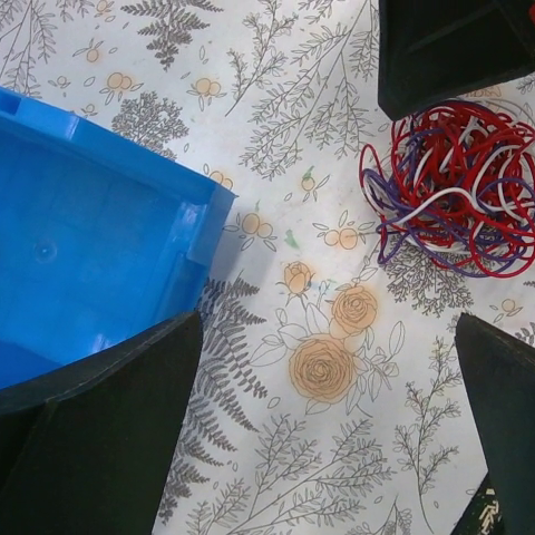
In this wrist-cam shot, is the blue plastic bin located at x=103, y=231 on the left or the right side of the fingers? Left.
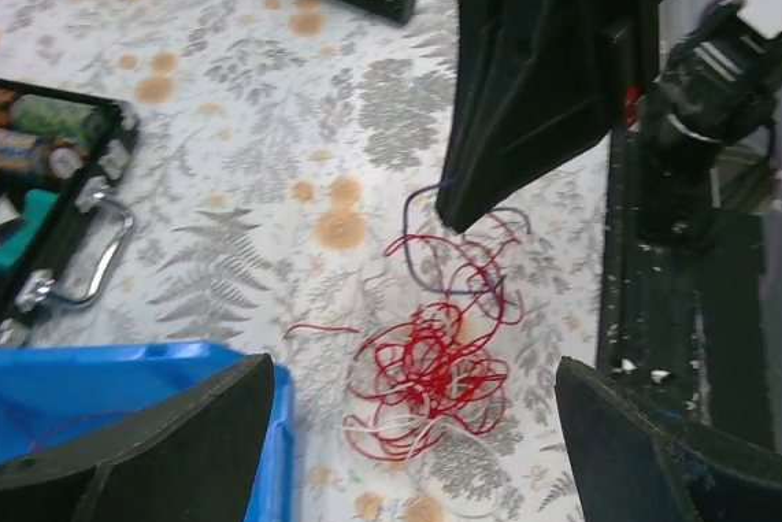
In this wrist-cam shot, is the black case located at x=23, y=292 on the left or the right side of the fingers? Left.
